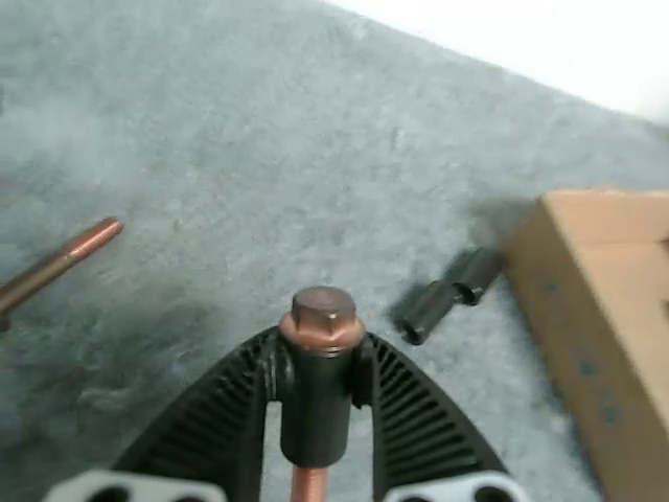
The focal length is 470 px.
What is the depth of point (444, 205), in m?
0.31
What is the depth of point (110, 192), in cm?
25.1
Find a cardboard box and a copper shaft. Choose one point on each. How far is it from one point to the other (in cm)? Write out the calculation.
Cardboard box: pixel (617, 370), depth ≈ 20.6 cm
Copper shaft: pixel (309, 481), depth ≈ 12.6 cm
Difference in the image plane ≈ 12.8 cm
Depth difference = 20.6 − 12.6 = 8.0 cm
Distance = √(difference in the image plane² + depth difference²) = √(12.8² + 8.0²) = 15.1 cm
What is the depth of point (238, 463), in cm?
8.1
